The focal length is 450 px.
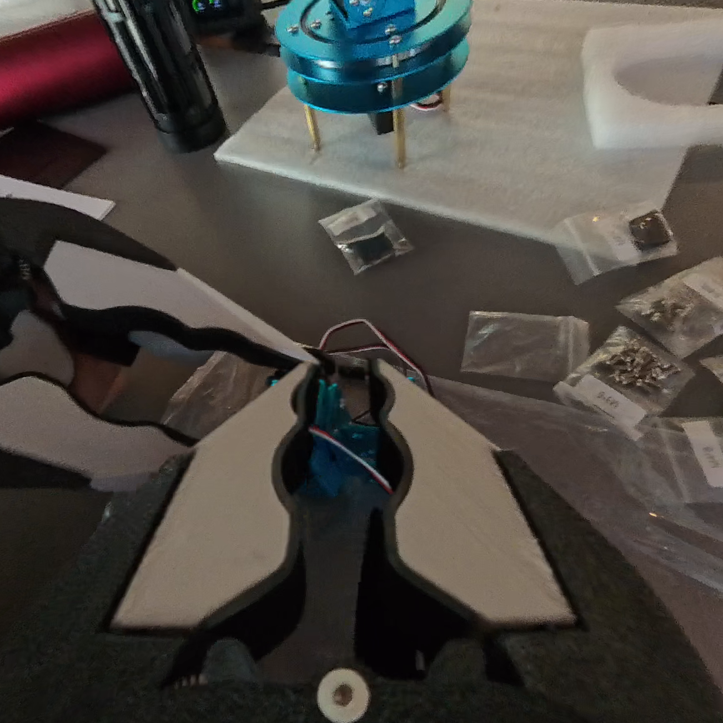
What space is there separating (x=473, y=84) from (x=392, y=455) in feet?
1.206

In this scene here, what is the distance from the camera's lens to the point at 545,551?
0.071 metres

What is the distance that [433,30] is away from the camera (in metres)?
0.274

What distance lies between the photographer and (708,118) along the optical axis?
289 millimetres

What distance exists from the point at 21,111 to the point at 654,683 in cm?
58.1

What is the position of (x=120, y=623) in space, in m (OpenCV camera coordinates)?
(-0.034, 0.038, 0.058)

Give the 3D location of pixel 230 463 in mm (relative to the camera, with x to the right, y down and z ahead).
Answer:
(-27, 22, 89)

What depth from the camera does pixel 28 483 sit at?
0.130 meters

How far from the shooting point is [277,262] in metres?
0.298

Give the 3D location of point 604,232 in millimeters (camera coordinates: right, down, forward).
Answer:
(134, -67, 261)

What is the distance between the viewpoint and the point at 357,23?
0.285 m

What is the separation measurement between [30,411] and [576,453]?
211 mm

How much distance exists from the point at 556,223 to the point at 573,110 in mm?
114

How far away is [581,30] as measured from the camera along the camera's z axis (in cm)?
39.7

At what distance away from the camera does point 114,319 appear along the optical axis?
0.533ft

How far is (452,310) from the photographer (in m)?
0.256

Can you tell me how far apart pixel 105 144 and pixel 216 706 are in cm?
48.0
